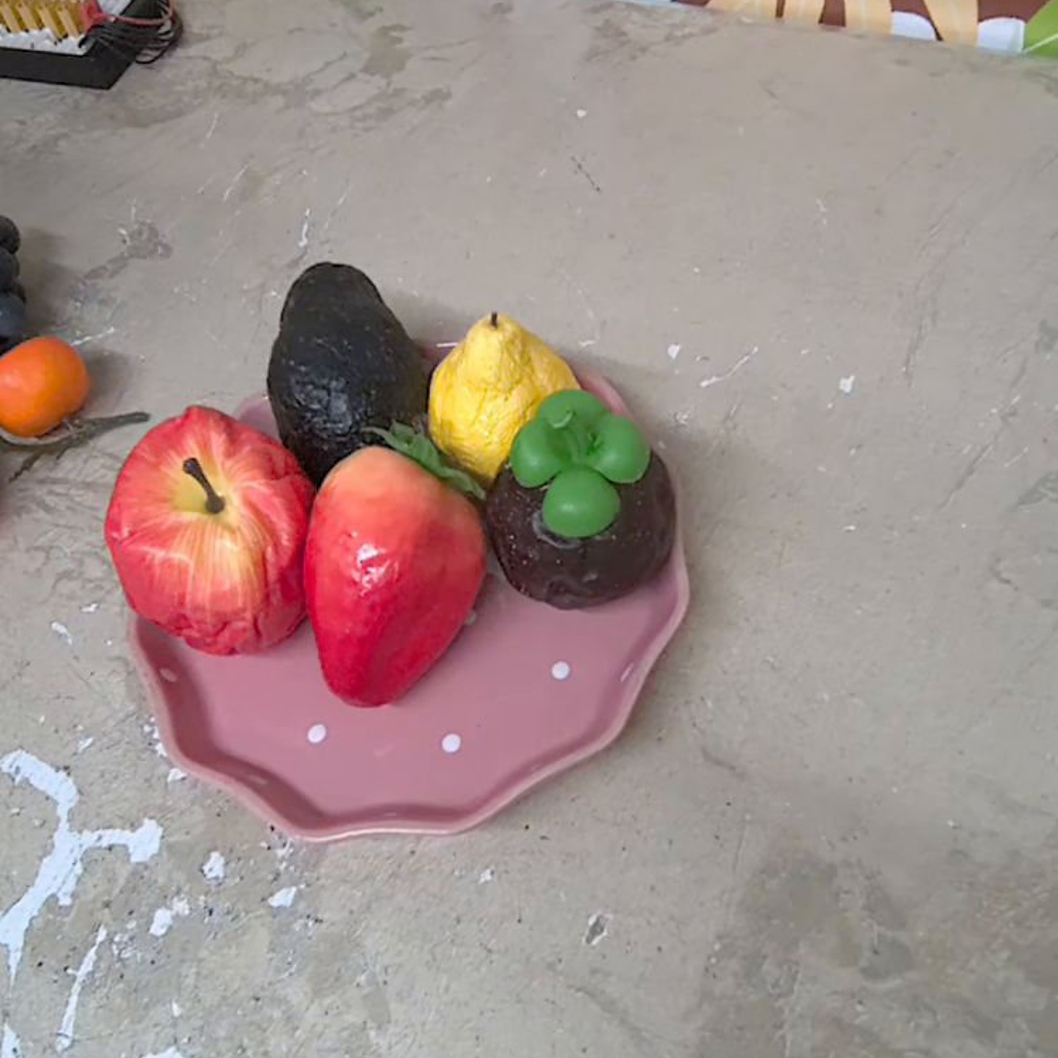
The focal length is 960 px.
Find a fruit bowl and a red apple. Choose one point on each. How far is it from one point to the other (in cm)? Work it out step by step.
Fruit bowl: pixel (519, 705), depth ≈ 31.9 cm
Red apple: pixel (208, 500), depth ≈ 29.1 cm
Gap across the image ≈ 11.2 cm
Depth gap = 31.9 − 29.1 = 2.8 cm
Distance = √(gap across the image² + depth gap²) = √(11.2² + 2.8²) = 11.5 cm
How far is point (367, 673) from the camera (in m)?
0.300
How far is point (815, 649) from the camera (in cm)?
32.7
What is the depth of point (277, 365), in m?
0.335
